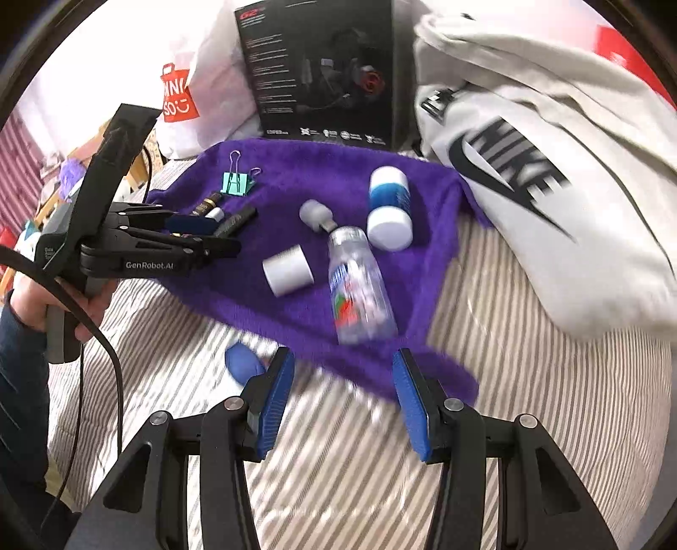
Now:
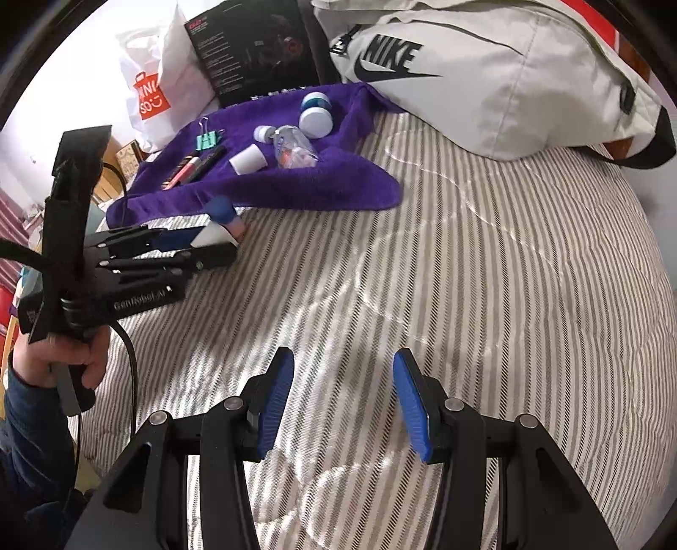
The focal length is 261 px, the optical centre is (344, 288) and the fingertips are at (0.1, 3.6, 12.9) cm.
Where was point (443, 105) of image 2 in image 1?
[557, 272]
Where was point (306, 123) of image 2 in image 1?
[379, 231]
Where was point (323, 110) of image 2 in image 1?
[404, 216]
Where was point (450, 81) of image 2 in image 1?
[583, 255]
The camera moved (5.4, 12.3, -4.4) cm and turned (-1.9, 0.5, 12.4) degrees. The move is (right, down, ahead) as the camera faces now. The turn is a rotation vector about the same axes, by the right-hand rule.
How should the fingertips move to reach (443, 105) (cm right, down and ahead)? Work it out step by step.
Match in image 1: (557, 272)
Lens distortion: too large to triangulate
Depth by eye ≈ 18.8 cm
Right of the camera ≈ 9.4 cm
Down from the camera ≈ -17.3 cm
Offset = (right, down, depth) - fingertips = (9.4, -17.3, 18.8) - (0.1, 3.6, 12.9) = (9.3, -20.9, 5.9) cm
Is that point where the fingertips would close? no
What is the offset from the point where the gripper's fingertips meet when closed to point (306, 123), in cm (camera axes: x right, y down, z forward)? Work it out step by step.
Match in image 1: (379, 231)
Lens distortion: too large to triangulate
Depth by eye ≈ 23.8 cm
Right of the camera ≈ -4.0 cm
Down from the camera ≈ -17.8 cm
Offset = (right, down, depth) - fingertips = (-4.0, -17.8, 23.8) - (0.1, 3.6, 12.9) = (-4.1, -21.4, 10.9) cm
Is that point where the fingertips would close? no
